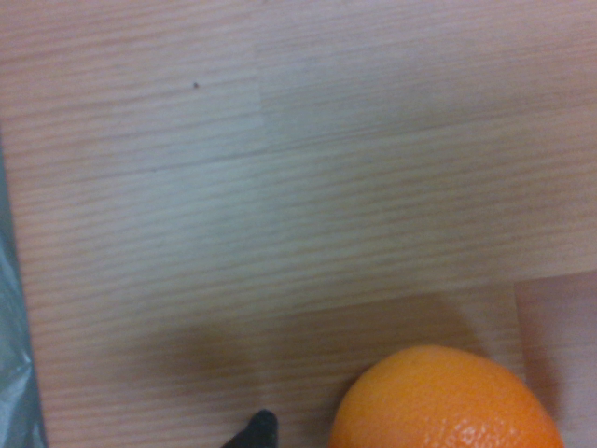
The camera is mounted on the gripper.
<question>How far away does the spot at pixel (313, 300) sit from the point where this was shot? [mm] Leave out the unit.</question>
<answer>161</answer>
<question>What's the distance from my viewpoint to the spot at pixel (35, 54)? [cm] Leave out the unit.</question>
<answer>15.7</answer>
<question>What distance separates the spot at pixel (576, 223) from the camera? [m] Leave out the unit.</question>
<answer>0.160</answer>
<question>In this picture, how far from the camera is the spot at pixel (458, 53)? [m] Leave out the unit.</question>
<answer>0.158</answer>
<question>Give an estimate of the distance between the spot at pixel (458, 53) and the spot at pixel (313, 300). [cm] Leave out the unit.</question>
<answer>8.0</answer>
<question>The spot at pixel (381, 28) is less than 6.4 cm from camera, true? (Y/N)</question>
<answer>N</answer>
